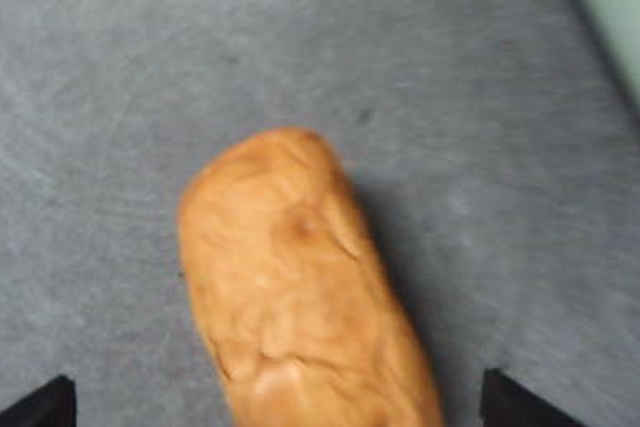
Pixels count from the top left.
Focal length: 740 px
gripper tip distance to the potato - 3cm.
